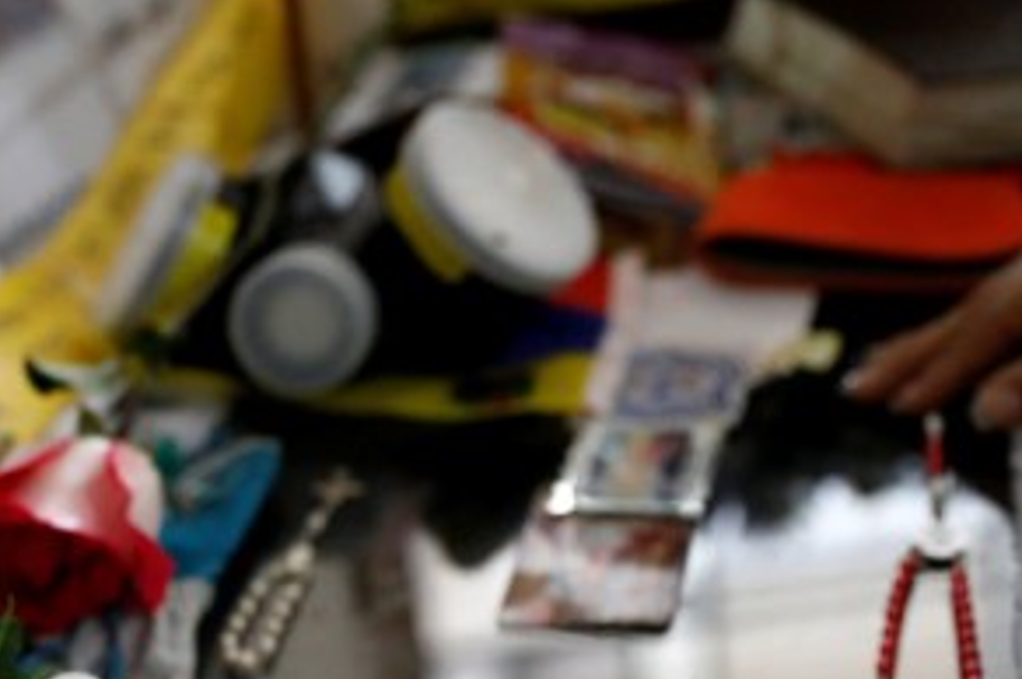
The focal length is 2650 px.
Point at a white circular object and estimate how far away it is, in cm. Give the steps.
Position in the image: (498, 197)
Edge pixels: (418, 117), (579, 271)
Size in pixels = sqrt((579 - 418)^2 + (271 - 117)^2) = 223 px
Physical size: about 8.4 cm
Distance from the camera = focal length * physical size / size in pixels = 2650 * 8.4 / 223 = 99.8 cm
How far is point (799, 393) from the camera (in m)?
0.993
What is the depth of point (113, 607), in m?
0.896
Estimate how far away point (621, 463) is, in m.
0.960
